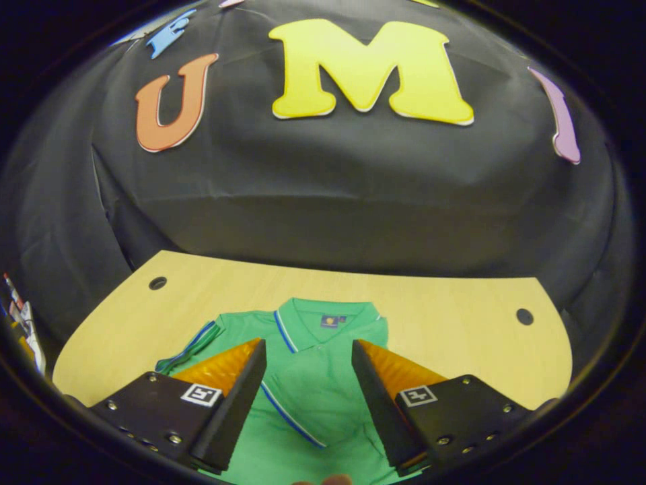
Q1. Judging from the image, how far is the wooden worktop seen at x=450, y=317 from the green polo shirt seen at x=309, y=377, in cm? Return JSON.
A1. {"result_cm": 28.3}

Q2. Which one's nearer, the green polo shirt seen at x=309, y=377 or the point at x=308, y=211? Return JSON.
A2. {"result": "green polo shirt seen at x=309, y=377"}

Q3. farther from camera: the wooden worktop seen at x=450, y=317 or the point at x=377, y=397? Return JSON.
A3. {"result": "wooden worktop seen at x=450, y=317"}

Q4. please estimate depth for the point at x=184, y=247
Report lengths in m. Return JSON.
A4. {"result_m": 0.533}

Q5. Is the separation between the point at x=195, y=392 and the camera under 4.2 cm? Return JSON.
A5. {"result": false}

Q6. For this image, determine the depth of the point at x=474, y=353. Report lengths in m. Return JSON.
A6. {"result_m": 0.250}

